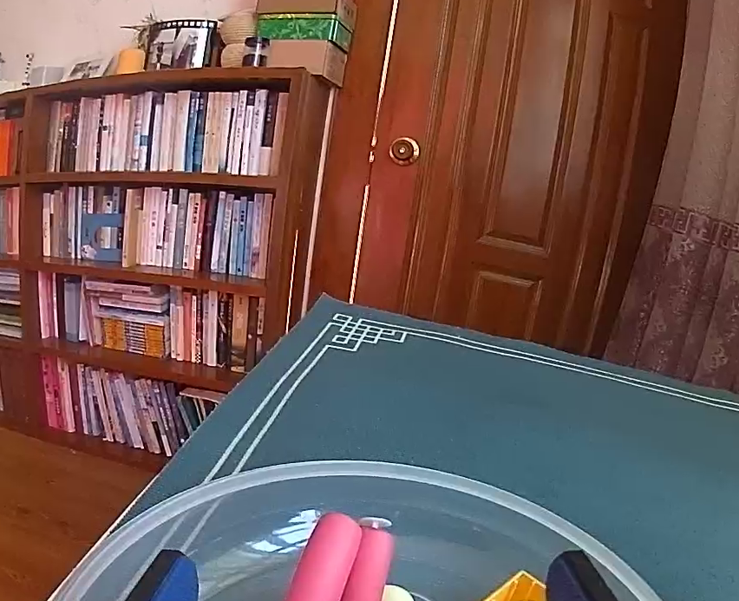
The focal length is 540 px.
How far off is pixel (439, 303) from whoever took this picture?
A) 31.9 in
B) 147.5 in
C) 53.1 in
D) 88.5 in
C
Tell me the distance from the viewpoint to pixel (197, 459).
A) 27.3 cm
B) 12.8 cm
A
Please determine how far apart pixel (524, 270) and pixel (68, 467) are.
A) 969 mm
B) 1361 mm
B
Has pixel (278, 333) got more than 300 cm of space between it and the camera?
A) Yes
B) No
B
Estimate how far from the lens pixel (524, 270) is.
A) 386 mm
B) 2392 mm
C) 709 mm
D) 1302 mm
D
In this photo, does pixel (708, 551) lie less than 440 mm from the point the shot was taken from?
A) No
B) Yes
B
